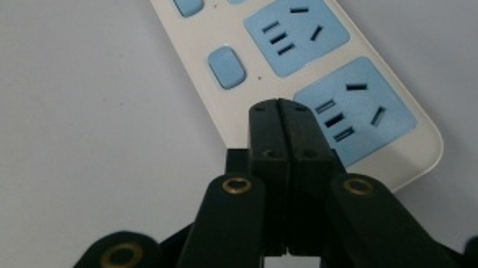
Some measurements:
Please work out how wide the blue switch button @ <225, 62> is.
1.1 centimetres.
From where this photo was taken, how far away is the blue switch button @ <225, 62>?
14.8 centimetres.
